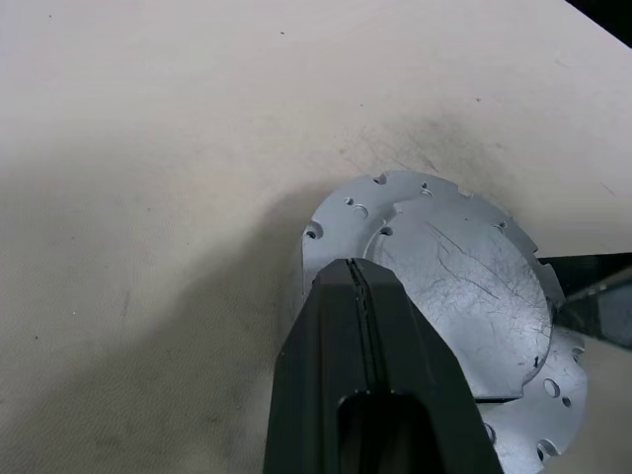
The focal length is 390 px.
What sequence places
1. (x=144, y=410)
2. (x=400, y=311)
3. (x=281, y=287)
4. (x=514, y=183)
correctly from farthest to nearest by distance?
(x=514, y=183) > (x=281, y=287) > (x=144, y=410) > (x=400, y=311)

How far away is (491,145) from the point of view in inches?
8.18

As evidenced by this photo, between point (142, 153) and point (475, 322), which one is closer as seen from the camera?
point (475, 322)

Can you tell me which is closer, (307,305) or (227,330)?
(307,305)

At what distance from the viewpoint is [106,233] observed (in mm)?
116

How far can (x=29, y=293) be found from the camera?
103mm

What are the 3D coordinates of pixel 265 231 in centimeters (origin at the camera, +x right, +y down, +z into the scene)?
(-1.8, -0.2, 13.4)

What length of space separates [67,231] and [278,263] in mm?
64

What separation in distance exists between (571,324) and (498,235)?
0.03 m

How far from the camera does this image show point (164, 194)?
0.13 m

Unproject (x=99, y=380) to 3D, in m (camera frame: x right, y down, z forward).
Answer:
(-0.055, 0.036, 0.097)

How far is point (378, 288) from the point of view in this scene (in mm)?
73

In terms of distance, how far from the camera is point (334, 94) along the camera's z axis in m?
0.18

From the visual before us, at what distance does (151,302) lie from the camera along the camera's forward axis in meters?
0.11

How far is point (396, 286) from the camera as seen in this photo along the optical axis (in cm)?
7.5

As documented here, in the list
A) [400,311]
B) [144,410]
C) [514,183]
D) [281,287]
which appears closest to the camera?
[400,311]

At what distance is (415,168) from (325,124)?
4.5cm

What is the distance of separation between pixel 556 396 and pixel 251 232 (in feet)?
0.33

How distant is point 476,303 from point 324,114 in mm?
109

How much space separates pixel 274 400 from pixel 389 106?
168 mm

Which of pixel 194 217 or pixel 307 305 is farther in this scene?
pixel 194 217

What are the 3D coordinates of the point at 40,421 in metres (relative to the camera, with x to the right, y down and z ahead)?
(-0.064, 0.043, 0.089)

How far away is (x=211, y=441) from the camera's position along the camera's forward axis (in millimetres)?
98
